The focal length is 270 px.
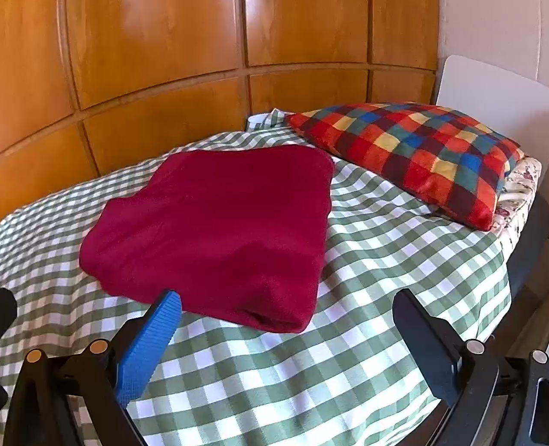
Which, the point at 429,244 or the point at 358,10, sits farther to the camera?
the point at 358,10

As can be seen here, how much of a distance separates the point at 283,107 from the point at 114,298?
595 mm

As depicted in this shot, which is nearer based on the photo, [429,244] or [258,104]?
[429,244]

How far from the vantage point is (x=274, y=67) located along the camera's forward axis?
22.52 inches

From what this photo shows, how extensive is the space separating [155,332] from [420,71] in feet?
3.588

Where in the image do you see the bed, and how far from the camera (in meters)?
[395,233], 0.290 meters

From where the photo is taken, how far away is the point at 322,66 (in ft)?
2.030

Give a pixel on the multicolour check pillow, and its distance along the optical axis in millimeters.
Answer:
(413, 155), 351 millimeters

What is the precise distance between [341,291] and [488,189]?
256mm

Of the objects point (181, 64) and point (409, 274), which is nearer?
point (409, 274)

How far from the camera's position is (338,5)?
1.699ft

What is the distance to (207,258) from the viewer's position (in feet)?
0.653

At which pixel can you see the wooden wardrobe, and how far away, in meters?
(184,26), 0.424 meters

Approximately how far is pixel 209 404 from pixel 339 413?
0.307ft

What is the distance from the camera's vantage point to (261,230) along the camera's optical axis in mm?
211

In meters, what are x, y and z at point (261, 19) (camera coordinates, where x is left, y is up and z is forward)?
(0.035, 0.466, 0.479)

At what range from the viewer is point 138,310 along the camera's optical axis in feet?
0.715

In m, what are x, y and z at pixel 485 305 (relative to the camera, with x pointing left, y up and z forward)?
(-0.225, -0.090, 0.209)

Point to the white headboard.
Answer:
[503,103]

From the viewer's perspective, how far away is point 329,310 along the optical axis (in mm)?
217

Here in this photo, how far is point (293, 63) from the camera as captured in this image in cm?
58.1
